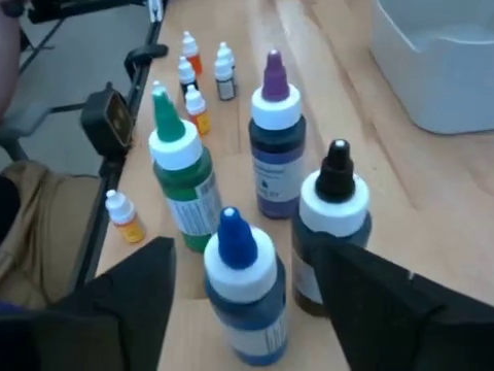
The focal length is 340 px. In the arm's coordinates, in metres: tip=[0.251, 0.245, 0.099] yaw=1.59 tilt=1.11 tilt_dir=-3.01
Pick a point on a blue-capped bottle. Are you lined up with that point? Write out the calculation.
Blue-capped bottle: at (245, 268)
Where the gripper would land, going straight down: (245, 244)
Gap right in the image: about -0.002 m
Gap up in the image: about -0.002 m
Image right, in the arm's axes = (cos(yaw), sin(yaw)) = (cos(1.59), sin(1.59)) = (-0.019, 1.000)
Image up, in the arm's axes = (-sin(yaw), cos(yaw)) = (-1.000, -0.019)
Move = gap right * image right + gap up * image up = -0.002 * (-0.019, 1.000) + (-0.002) * (-1.000, -0.019) = (0.002, -0.002) m
Target = tip + move = (0.251, 0.245) + (0.002, -0.002) = (0.253, 0.243) m
Distance to move = sqrt(0.002^2 + (-0.002)^2) = 0.003 m
Lined up (within 0.02 m)? 0.003 < 0.02, so yes
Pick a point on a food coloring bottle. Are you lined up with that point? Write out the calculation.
Food coloring bottle: at (331, 220)
Where the gripper would land, going straight down: (245, 244)
Gap right in the image: about 0.032 m
Gap up in the image: about 0.020 m
Image right, in the arm's axes = (cos(yaw), sin(yaw)) = (cos(1.59), sin(1.59)) = (-0.019, 1.000)
Image up, in the arm's axes = (-sin(yaw), cos(yaw)) = (-1.000, -0.019)
Move = gap right * image right + gap up * image up = 0.032 * (-0.019, 1.000) + 0.020 * (-1.000, -0.019) = (-0.021, 0.032) m
Target = tip + move = (0.251, 0.245) + (-0.021, 0.032) = (0.230, 0.277) m
Distance to move = sqrt((-0.021)^2 + 0.032^2) = 0.038 m
Lined up (within 0.02 m)? 0.038 >= 0.02, so no
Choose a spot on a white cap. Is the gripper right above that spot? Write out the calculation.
White cap: at (119, 205)
Where the gripper would land, going straight down: (245, 244)
Gap right in the image: about -0.092 m
Gap up in the image: about 0.085 m
Image right, in the arm's axes = (cos(yaw), sin(yaw)) = (cos(1.59), sin(1.59)) = (-0.019, 1.000)
Image up, in the arm's axes = (-sin(yaw), cos(yaw)) = (-1.000, -0.019)
Move = gap right * image right + gap up * image up = -0.092 * (-0.019, 1.000) + 0.085 * (-1.000, -0.019) = (-0.083, -0.094) m
Target = tip + move = (0.251, 0.245) + (-0.083, -0.094) = (0.168, 0.151) m
Distance to move = sqrt((-0.083)^2 + (-0.094)^2) = 0.125 m
Lined up (within 0.02 m)? 0.125 >= 0.02, so no
